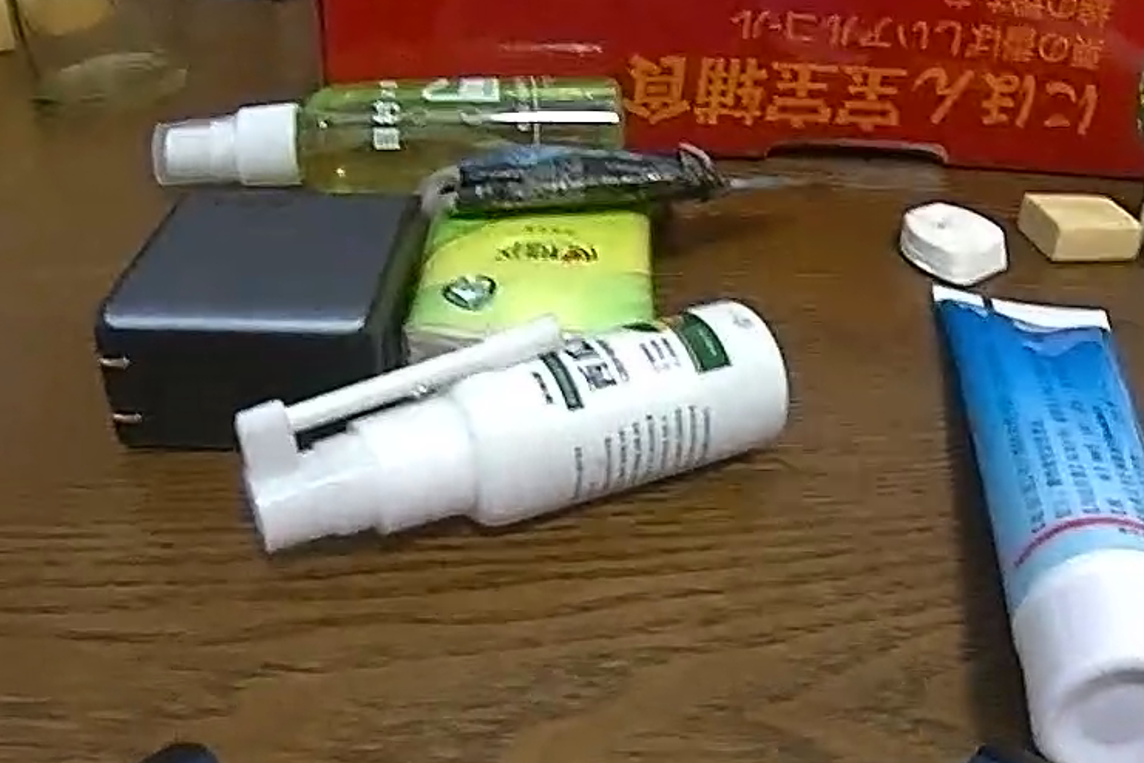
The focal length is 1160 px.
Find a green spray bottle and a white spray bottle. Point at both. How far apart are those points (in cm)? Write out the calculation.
Green spray bottle: pixel (391, 130), depth ≈ 28.9 cm
White spray bottle: pixel (522, 423), depth ≈ 18.8 cm
Difference in the image plane ≈ 9.1 cm
Depth difference = 28.9 - 18.8 = 10.1 cm
Total distance = √(difference in the image plane² + depth difference²) = √(9.1² + 10.1²) = 13.6 cm
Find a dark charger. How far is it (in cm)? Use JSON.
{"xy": [252, 308], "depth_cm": 20.0}
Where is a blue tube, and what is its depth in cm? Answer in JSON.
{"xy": [1062, 501], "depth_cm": 17.9}
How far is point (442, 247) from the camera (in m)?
0.25
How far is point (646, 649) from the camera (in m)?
0.18
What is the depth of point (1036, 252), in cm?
30.5
